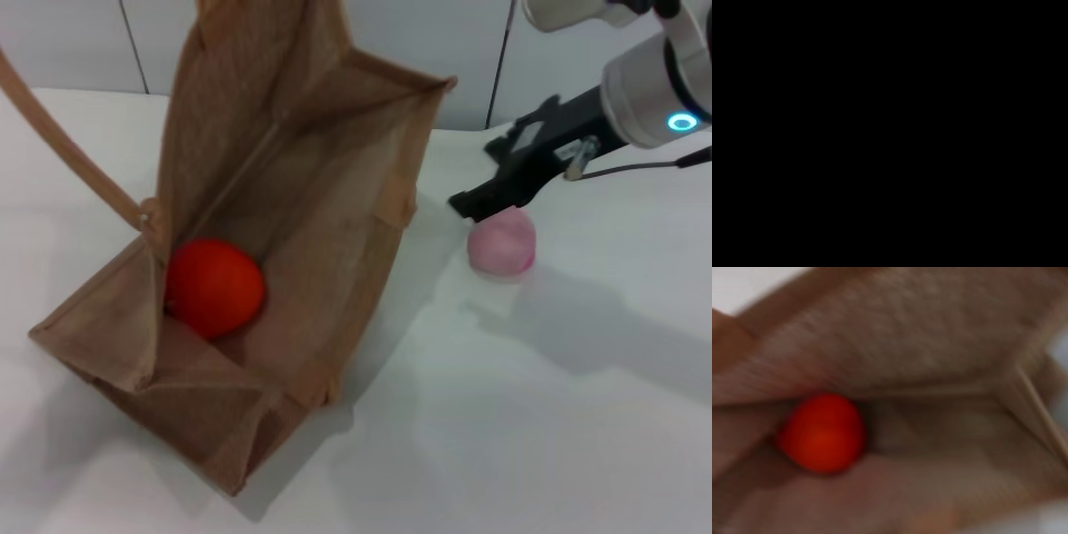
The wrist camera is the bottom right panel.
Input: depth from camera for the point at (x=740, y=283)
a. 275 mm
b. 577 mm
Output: b
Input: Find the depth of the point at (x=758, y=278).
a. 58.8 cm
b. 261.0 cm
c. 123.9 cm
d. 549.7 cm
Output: a
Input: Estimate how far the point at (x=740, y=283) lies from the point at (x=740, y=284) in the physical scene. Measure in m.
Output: 0.006 m
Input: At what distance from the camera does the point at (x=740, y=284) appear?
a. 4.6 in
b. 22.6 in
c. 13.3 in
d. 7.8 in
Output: b
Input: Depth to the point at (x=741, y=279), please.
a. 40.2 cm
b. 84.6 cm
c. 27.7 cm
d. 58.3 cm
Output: d
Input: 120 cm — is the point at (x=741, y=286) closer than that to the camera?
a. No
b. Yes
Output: b
